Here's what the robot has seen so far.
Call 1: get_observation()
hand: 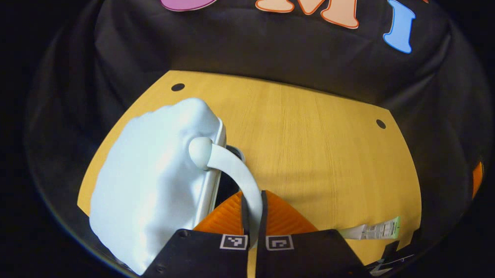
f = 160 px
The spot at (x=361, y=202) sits 11.8 inches from the camera.
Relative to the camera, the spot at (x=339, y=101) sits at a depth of 21.4 inches.
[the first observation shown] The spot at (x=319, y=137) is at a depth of 17.1 inches.
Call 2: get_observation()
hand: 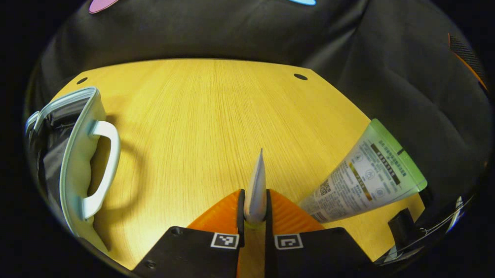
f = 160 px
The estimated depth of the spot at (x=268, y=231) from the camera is 3.1 inches.
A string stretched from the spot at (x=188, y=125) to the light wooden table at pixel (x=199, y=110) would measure 1.9 inches.
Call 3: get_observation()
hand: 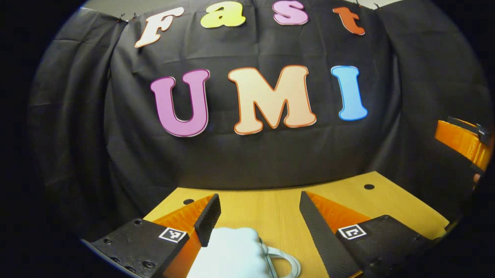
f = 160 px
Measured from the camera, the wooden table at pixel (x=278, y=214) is 20.0 inches away.
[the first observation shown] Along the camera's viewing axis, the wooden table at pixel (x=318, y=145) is 16.4 inches out.
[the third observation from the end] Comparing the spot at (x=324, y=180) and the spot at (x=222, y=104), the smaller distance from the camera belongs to the spot at (x=324, y=180).
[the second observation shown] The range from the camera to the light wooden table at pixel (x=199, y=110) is 11.2 inches.
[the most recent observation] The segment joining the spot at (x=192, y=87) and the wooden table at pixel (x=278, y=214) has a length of 25.1 inches.
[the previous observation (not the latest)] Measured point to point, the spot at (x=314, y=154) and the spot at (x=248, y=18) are 21.2 inches apart.
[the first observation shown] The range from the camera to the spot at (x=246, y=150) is 15.5 inches.
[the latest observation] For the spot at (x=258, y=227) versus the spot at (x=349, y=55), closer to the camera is the spot at (x=258, y=227).
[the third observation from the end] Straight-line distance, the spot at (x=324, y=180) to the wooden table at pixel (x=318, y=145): 4.7 inches.
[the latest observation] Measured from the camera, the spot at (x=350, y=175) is 26.0 inches away.
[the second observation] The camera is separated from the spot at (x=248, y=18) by 15.5 inches.
